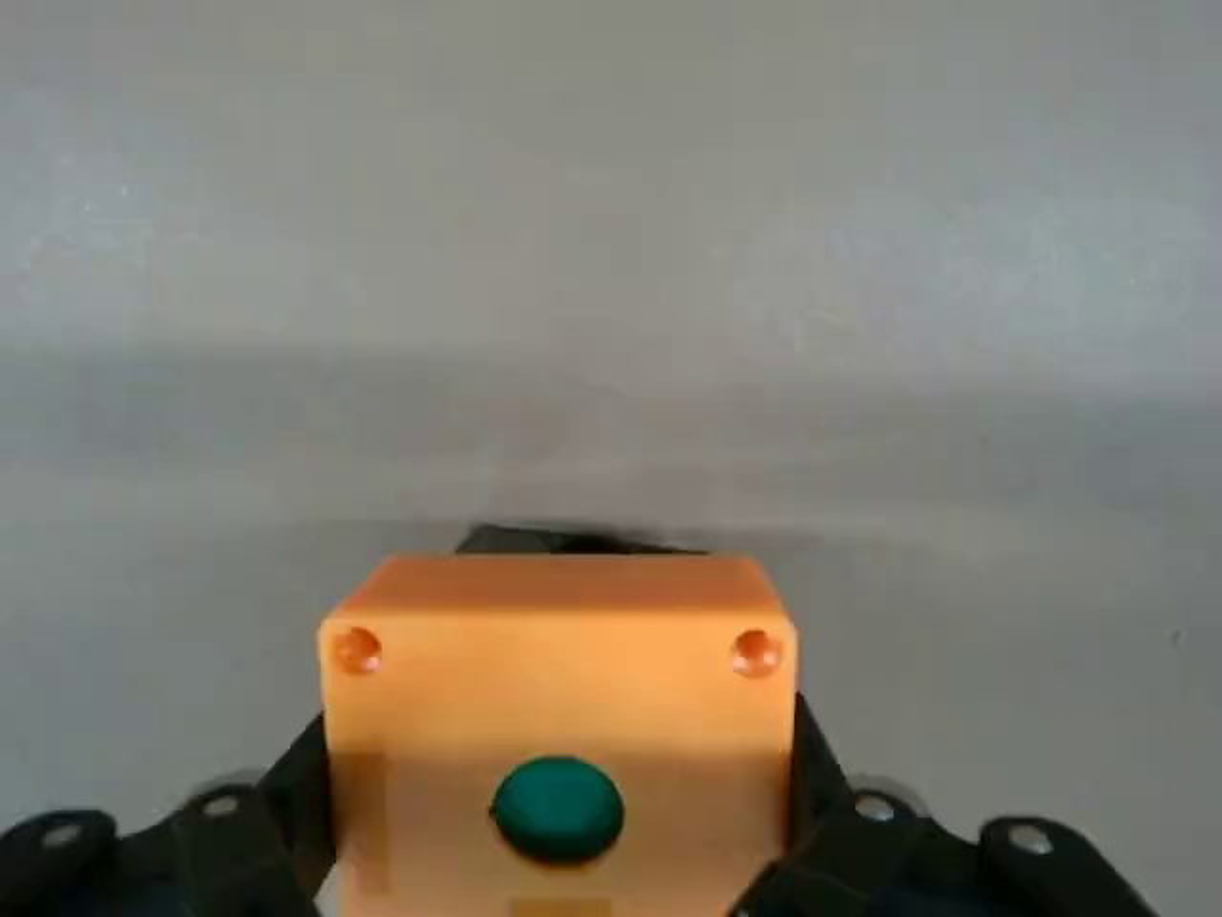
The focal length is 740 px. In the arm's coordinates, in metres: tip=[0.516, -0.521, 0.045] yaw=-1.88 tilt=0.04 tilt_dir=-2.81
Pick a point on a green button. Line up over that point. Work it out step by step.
Green button: at (556, 803)
Where the gripper would land: (575, 709)
Gap right in the picture ≈ -0.001 m
Gap up in the picture ≈ 0.002 m
Picture right, in the arm's axes = (cos(yaw), sin(yaw)) = (cos(-1.88), sin(-1.88)) = (-0.304, -0.953)
Picture up, in the arm's axes = (-sin(yaw), cos(yaw)) = (0.953, -0.304)
Move = gap right × picture right + gap up × picture up = -0.001 × (-0.304, -0.953) + 0.002 × (0.953, -0.304) = (0.002, 0.000) m
New position = tip + move = (0.516, -0.521) + (0.002, 0.000) = (0.518, -0.521) m
Length of the move = √(0.002² + 0.000²) = 0.002 m
Lined up to begin with (within 0.02 m)? 0.002 < 0.02, so yes
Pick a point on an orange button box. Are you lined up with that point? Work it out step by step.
Orange button box: at (556, 688)
Where the gripper would land: (575, 709)
Gap right in the picture ≈ -0.001 m
Gap up in the picture ≈ 0.022 m
Picture right, in the arm's axes = (cos(yaw), sin(yaw)) = (cos(-1.88), sin(-1.88)) = (-0.304, -0.953)
Picture up, in the arm's axes = (-sin(yaw), cos(yaw)) = (0.953, -0.304)
Move = gap right × picture right + gap up × picture up = -0.001 × (-0.304, -0.953) + 0.022 × (0.953, -0.304) = (0.021, -0.006) m
New position = tip + move = (0.516, -0.521) + (0.021, -0.006) = (0.537, -0.527) m
Length of the move = √(0.021² + (-0.006)²) = 0.022 m
Lined up (within 0.02 m)? 0.022 ≥ 0.02, so no
